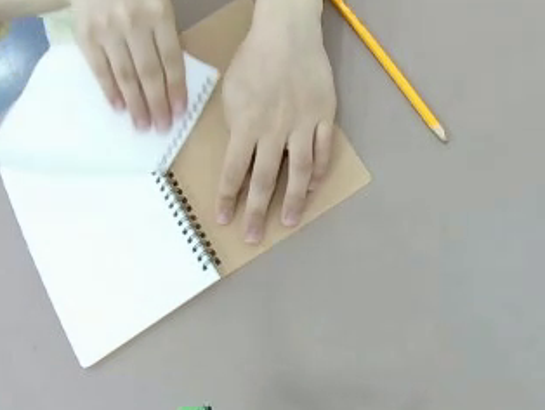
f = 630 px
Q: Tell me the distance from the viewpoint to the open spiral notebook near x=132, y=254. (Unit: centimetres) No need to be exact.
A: 51 cm
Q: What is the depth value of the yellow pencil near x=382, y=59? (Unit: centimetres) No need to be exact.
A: 48 cm
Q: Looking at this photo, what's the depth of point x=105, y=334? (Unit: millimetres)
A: 501 mm
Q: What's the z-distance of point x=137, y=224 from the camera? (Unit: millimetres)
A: 511 mm
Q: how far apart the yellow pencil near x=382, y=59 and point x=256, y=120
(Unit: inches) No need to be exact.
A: 5 in
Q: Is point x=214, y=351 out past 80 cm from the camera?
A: No
